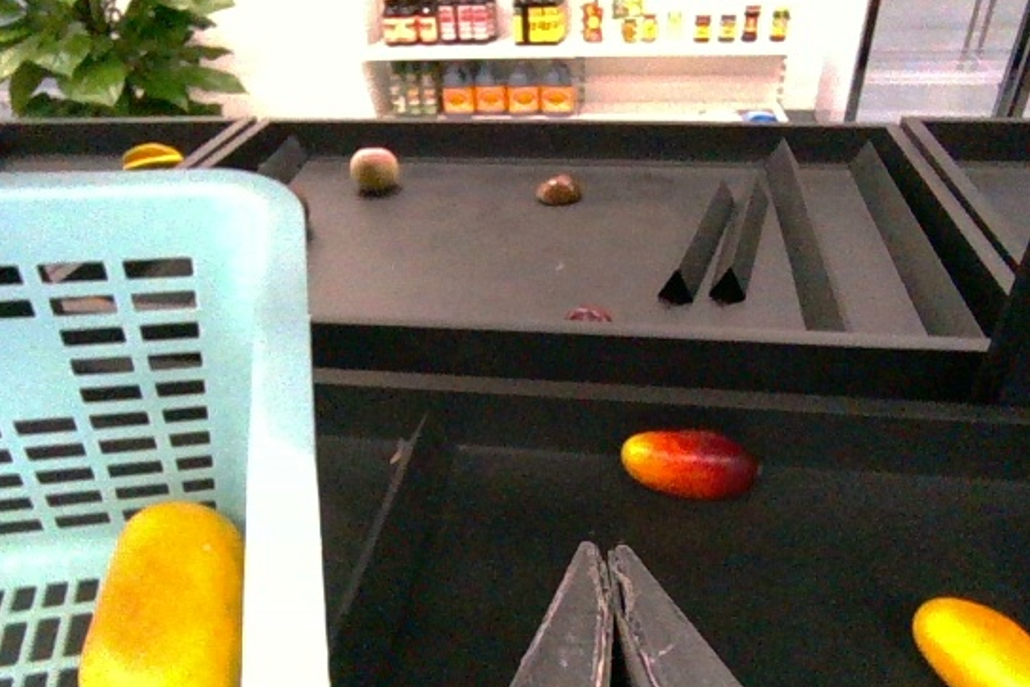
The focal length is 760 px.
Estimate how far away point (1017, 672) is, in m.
0.502
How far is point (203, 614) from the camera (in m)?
0.306
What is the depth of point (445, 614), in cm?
61.4
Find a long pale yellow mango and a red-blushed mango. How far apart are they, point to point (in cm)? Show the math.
Long pale yellow mango: pixel (1010, 670), depth: about 50.3 cm
Red-blushed mango: pixel (690, 460), depth: about 69.1 cm
Offset across the image: about 22.1 cm
Depth offset = 69.1 - 50.3 = 18.8 cm
Straight-line distance = sqrt(offset across the image^2 + depth offset^2) = sqrt(22.1^2 + 18.8^2) = 29.0 cm
